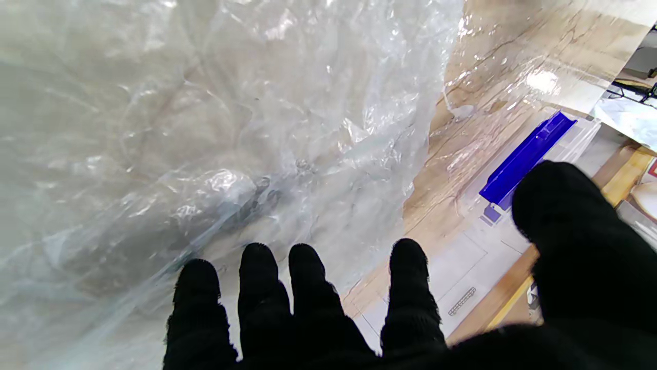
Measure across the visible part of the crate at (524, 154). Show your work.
True size ≈ 16.2 cm
Edge pixels: (486, 199), (564, 115)
Size in the image = √((564 − 486)² + (199 − 115)²) = 115 px
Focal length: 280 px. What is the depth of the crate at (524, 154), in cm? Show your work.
Depth = focal length × true size / size in the image = 280 × 16.2 / 115 = 39.4 cm
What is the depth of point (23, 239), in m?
0.09
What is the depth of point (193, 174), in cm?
10.8
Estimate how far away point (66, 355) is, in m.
0.12
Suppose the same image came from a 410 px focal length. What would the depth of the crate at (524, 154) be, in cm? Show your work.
Depth = focal length × true size / size in the image = 410 × 16.2 / 115 = 57.8 cm
